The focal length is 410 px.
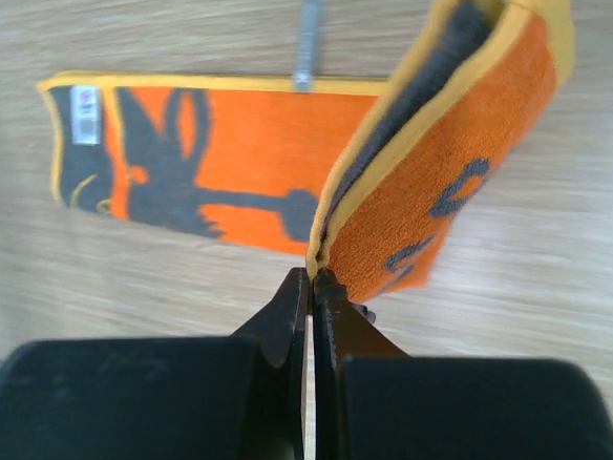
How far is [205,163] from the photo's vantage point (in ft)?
1.067

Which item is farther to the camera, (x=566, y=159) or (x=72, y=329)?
(x=72, y=329)

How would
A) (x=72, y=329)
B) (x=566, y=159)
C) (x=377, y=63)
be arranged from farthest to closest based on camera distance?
1. (x=72, y=329)
2. (x=377, y=63)
3. (x=566, y=159)

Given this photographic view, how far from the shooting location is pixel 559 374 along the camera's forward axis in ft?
0.107

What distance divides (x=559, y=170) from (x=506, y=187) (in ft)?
0.096

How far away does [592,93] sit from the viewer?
0.210 m

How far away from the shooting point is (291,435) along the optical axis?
2.53 inches

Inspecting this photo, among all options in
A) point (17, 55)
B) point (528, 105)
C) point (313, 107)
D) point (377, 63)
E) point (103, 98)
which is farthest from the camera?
point (17, 55)

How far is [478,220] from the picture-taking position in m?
0.254

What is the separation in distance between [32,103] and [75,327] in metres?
0.246

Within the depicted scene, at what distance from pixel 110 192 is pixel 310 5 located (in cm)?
24.3

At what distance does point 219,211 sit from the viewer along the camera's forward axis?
1.093 ft

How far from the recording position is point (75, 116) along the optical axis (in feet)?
1.203

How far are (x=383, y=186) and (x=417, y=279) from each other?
136 millimetres

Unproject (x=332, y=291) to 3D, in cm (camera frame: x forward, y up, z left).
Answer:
(11.9, -1.8, -0.8)

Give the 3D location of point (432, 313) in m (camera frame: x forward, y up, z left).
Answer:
(0.285, -0.058, -0.089)

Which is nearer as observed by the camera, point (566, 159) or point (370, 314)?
point (566, 159)

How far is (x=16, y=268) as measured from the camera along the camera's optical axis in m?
0.494

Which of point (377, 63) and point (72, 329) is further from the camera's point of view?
point (72, 329)

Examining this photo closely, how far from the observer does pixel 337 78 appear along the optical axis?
0.872 ft

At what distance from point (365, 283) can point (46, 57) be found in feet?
1.217

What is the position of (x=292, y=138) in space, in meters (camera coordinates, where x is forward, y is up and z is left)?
(0.287, 0.064, 0.010)

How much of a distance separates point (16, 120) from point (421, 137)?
1.392 ft
